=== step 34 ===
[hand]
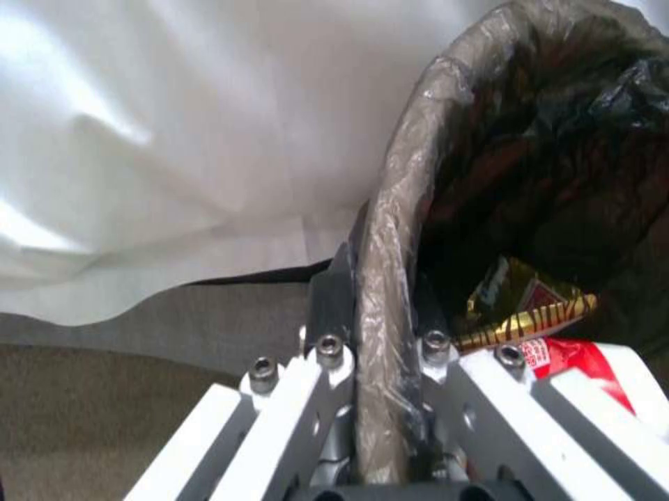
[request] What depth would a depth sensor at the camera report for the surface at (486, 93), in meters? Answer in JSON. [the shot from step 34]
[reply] {"answer_m": 0.134}
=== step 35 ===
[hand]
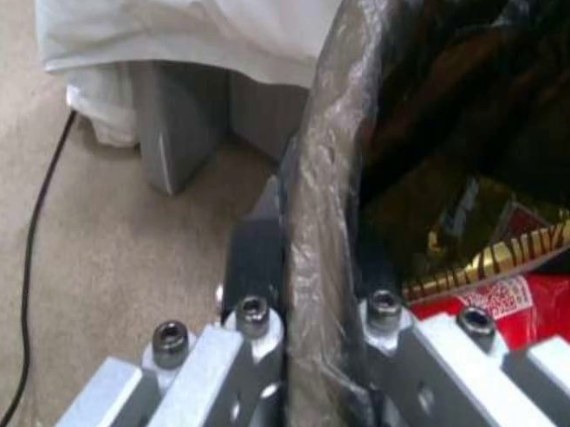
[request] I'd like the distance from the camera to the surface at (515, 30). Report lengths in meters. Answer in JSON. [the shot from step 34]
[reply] {"answer_m": 0.131}
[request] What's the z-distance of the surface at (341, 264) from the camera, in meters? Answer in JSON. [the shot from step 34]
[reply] {"answer_m": 0.128}
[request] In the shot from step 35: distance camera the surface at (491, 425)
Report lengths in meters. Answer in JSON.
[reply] {"answer_m": 0.072}
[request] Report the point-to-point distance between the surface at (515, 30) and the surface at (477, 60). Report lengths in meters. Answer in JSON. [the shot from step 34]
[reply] {"answer_m": 0.020}
